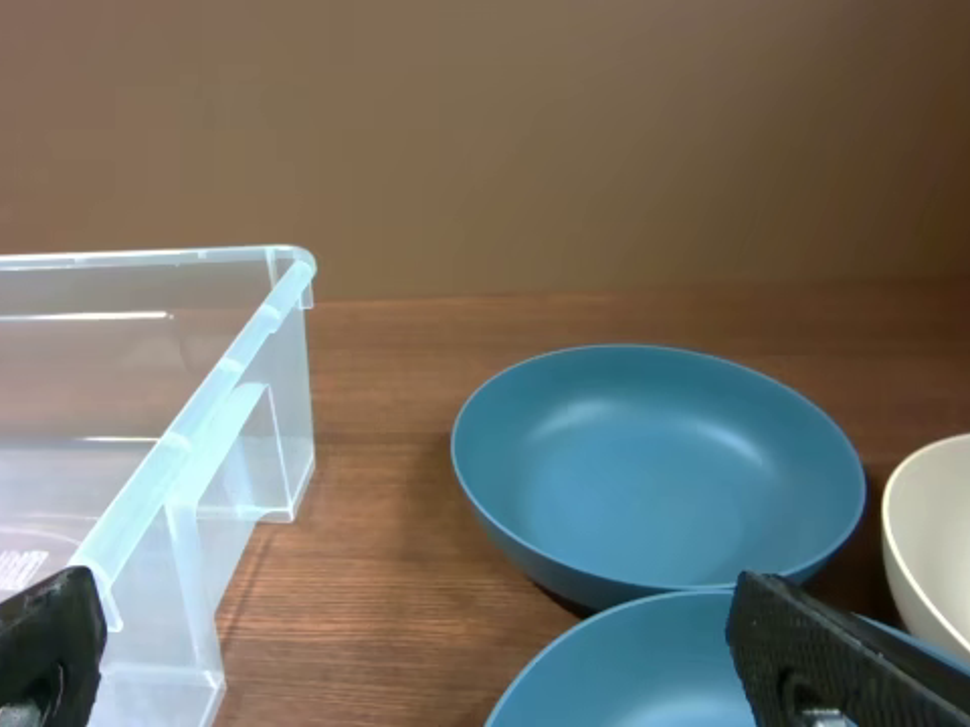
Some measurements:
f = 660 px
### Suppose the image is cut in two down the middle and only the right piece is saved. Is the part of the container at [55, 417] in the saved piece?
no

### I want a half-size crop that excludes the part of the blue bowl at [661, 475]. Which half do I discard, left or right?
right

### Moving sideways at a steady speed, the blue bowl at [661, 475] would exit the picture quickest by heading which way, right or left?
right

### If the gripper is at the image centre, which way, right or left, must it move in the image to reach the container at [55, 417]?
left

